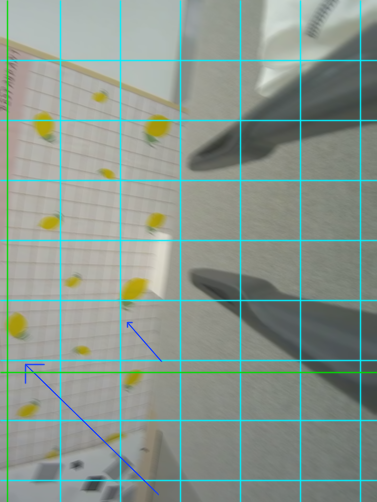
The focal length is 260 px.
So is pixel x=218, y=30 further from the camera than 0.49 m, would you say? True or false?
false
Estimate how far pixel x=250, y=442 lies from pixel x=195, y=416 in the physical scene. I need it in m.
0.104 m
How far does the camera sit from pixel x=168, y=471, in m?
1.051 m
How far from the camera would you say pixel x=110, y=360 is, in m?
0.943 m
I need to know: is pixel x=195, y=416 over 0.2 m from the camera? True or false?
true
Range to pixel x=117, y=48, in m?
0.915 m
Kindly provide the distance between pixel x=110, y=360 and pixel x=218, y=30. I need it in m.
0.988 m
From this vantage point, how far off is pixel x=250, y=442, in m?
0.267 m
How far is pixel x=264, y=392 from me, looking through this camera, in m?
0.254 m
